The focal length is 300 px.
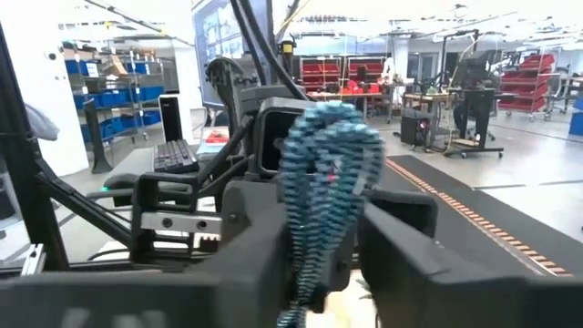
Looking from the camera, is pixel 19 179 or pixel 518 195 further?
pixel 518 195

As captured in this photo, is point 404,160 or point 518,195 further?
point 404,160

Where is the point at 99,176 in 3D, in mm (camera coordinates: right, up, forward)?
(-2357, -132, 3535)

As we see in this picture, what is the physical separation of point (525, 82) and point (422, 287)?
5900mm

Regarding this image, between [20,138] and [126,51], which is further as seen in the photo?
[126,51]

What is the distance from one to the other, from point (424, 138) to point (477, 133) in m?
0.73

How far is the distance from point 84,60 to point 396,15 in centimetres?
463.3

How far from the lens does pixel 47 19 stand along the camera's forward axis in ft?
11.38

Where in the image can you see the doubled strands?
(314, 246)

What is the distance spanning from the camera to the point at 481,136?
4351 mm

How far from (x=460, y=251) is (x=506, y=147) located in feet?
11.10

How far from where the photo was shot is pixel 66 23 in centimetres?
387.5

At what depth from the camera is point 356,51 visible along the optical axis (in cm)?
487.3

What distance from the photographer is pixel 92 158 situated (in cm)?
390.1

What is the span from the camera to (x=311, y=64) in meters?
5.04

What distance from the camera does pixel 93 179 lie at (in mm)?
3433

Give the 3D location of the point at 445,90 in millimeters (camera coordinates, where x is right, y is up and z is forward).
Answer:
(2342, 1162, 4586)

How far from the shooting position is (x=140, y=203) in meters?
0.17
